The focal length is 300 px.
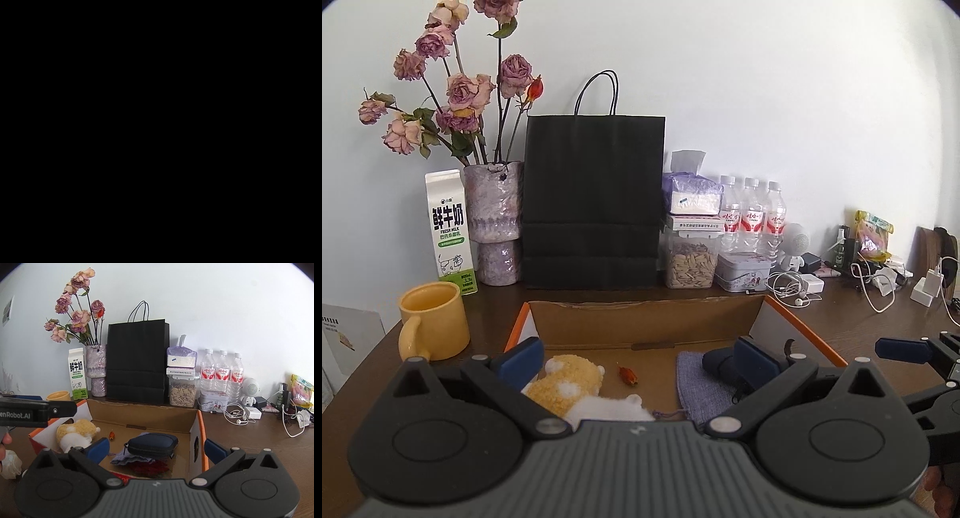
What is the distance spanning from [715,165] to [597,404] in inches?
22.39

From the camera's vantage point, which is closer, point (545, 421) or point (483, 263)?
point (545, 421)

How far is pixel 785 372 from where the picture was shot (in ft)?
0.27

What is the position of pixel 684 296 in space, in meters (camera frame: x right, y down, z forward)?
(0.085, 0.058, 0.556)

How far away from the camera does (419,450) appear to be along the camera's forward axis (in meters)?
0.04

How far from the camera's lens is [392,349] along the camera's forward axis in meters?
0.31

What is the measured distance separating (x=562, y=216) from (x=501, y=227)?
11.8 cm

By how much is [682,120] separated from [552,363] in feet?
1.80

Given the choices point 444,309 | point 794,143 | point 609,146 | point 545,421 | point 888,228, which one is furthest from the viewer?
point 888,228

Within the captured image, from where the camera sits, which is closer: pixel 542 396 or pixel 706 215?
pixel 542 396

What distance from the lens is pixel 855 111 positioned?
60.7 centimetres

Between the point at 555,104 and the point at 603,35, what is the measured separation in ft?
0.64

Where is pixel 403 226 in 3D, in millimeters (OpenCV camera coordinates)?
(-598, -102, 576)

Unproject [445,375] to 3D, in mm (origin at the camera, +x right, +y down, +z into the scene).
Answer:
(-63, 36, 78)

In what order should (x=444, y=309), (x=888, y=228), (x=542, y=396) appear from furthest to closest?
(x=888, y=228), (x=444, y=309), (x=542, y=396)

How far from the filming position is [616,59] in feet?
1.72

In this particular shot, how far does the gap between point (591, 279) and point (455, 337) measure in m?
0.29

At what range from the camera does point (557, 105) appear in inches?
21.49

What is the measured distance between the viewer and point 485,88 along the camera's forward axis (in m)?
0.36

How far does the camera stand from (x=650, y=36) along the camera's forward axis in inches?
20.15

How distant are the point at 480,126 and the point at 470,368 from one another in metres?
0.47

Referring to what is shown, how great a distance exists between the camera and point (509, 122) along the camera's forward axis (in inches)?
20.78
